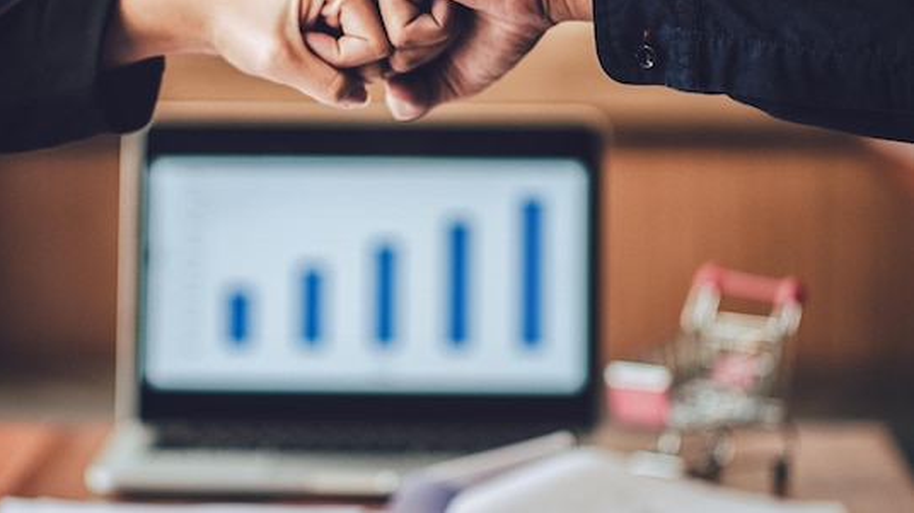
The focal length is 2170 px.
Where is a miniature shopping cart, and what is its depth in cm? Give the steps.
Pixel: (715, 372)
Edge pixels: (655, 464), (781, 278)
Size in pixels = √((781 − 655)² + (464 − 278)²) = 225 px
True size ≈ 15.8 cm
Distance = focal length × true size / size in pixels = 2170 × 15.8 / 225 = 152.4 cm
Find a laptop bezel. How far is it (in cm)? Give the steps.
Pixel: (353, 145)
Edge pixels: (121, 278), (599, 251)
Size in pixels = √((599 − 121)² + (278 − 251)²) = 479 px
True size ≈ 34.4 cm
Distance = focal length × true size / size in pixels = 2170 × 34.4 / 479 = 155.8 cm
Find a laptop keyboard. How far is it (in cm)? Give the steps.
Pixel: (343, 435)
Edge pixels: (159, 435), (551, 432)
Size in pixels = √((551 − 159)² + (435 − 432)²) = 392 px
True size ≈ 27.2 cm
Distance = focal length × true size / size in pixels = 2170 × 27.2 / 392 = 150.6 cm
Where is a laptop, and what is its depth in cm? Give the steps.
Pixel: (347, 299)
Edge pixels: (121, 355), (597, 242)
Size in pixels = √((597 − 121)² + (355 − 242)²) = 489 px
True size ≈ 35.2 cm
Distance = focal length × true size / size in pixels = 2170 × 35.2 / 489 = 156.2 cm
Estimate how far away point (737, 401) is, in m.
1.501
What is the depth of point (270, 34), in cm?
120.4
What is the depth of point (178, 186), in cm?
156.0
